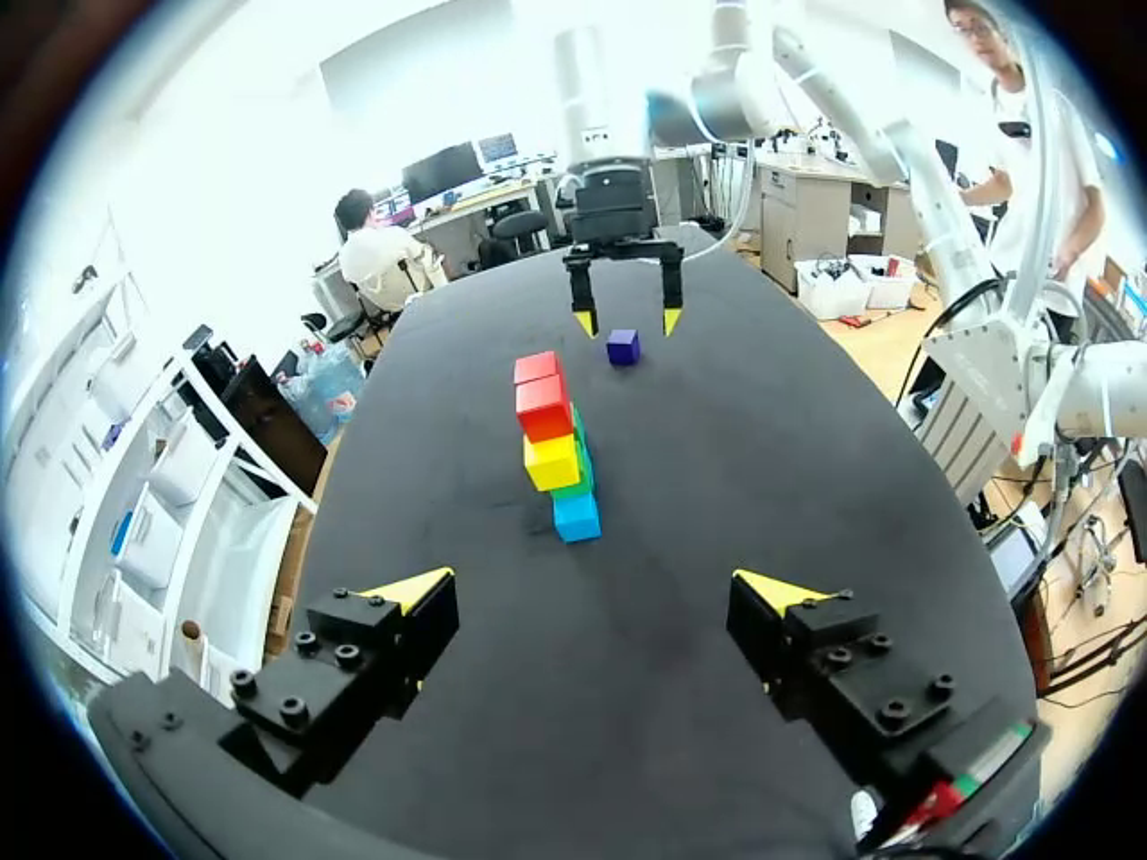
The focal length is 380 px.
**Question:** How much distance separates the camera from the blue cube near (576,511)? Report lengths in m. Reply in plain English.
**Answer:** Along the camera's viewing axis, the blue cube near (576,511) is 0.28 m out.

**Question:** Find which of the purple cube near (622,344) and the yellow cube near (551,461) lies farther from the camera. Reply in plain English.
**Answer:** Ranking the purple cube near (622,344) and the yellow cube near (551,461) by depth, the farther comes out as the purple cube.

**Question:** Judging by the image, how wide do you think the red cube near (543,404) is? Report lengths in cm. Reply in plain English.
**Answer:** The span of the red cube near (543,404) from edge to edge is 3 cm.

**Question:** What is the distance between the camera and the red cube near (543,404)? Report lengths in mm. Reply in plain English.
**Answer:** The estimated depth of the red cube near (543,404) from the camera is 236 mm.

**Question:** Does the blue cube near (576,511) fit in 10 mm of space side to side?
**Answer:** No

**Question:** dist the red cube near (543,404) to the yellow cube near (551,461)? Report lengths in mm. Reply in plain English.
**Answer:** Taking depth into account, the red cube near (543,404) and the yellow cube near (551,461) are 38 mm apart.

